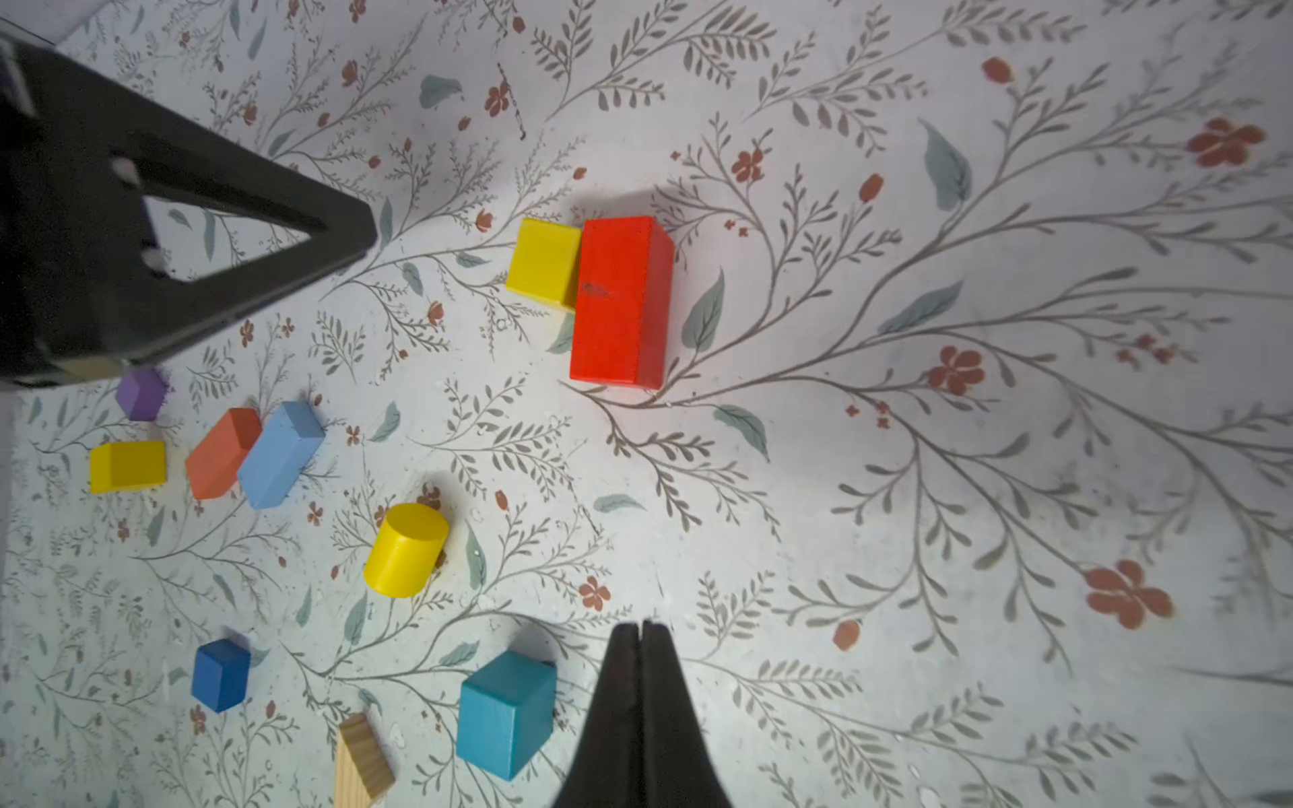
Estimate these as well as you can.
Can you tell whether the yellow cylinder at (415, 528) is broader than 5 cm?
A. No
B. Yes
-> A
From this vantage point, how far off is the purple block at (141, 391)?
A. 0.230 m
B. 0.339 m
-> B
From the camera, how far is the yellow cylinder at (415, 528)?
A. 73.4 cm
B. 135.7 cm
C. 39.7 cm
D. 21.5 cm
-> D
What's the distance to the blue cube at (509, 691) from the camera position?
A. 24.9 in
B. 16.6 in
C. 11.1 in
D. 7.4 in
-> D
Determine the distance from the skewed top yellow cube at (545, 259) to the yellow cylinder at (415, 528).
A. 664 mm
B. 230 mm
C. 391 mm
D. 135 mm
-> D
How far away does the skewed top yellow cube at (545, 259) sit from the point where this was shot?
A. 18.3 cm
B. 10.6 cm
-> A
